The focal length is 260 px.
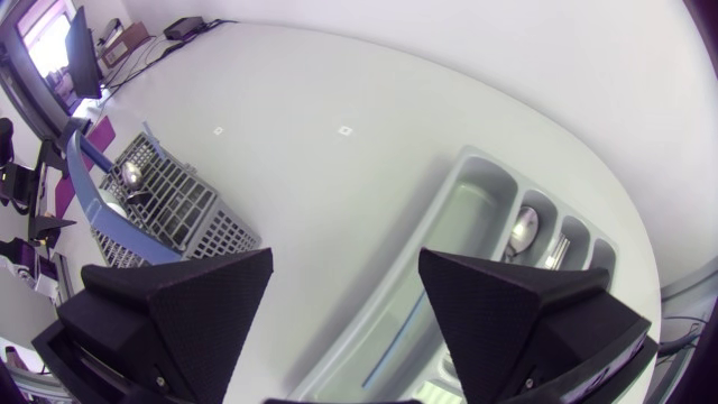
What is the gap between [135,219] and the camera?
0.193m

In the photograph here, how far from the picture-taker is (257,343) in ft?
0.789

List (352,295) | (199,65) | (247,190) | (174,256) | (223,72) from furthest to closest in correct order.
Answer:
1. (199,65)
2. (223,72)
3. (247,190)
4. (352,295)
5. (174,256)

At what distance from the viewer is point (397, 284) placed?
0.847ft

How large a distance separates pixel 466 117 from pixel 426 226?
9.45 inches

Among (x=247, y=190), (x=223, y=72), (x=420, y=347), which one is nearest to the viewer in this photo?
(x=420, y=347)

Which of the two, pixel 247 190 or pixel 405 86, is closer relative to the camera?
pixel 247 190

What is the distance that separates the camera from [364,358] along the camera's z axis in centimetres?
22.6

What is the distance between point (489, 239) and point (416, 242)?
0.338 feet

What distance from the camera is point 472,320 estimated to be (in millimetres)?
63

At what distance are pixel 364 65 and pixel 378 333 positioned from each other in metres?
0.463

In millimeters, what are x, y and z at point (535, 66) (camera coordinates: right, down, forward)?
(343, -224, 333)

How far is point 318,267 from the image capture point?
11.19 inches

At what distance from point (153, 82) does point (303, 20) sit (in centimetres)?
51.9

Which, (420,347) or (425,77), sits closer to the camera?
(420,347)

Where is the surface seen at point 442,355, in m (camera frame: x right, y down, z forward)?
(0.085, 0.150, 0.184)

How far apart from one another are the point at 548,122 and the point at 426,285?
1.556ft

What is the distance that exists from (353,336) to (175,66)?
0.865 metres

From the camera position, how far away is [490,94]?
406 millimetres

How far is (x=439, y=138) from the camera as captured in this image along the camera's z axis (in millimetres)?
362

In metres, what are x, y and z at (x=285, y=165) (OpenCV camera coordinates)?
(-0.091, -0.034, 0.360)

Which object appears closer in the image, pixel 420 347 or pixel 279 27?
pixel 420 347

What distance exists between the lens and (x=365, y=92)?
42.5cm
